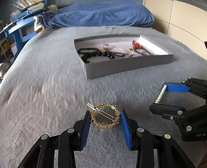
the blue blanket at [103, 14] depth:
0.79 m.
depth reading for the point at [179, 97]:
0.15 m.
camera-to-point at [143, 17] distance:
0.79 m.
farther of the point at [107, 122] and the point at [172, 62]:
The point at [172, 62].
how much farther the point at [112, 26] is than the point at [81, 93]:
0.58 m.
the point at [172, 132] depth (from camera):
0.10 m.
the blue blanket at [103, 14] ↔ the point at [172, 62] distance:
0.89 m.
